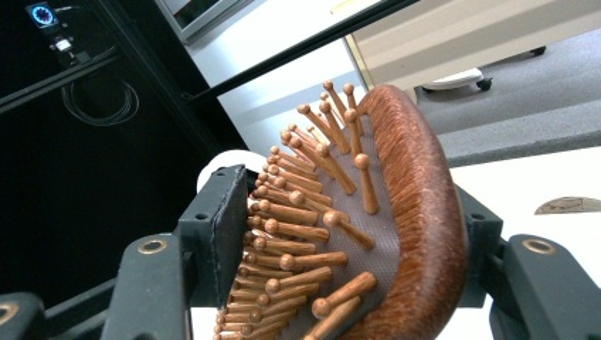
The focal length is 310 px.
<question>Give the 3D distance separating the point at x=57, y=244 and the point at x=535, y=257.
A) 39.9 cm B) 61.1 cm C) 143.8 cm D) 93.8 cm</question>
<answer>C</answer>
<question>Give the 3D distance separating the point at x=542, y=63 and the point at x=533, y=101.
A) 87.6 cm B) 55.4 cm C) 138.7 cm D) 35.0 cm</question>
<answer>D</answer>
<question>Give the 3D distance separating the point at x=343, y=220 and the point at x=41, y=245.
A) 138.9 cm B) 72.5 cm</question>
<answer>A</answer>
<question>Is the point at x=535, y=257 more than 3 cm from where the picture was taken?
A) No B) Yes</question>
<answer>B</answer>
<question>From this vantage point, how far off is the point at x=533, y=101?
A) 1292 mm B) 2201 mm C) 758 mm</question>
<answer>A</answer>
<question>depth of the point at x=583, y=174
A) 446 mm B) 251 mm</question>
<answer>B</answer>
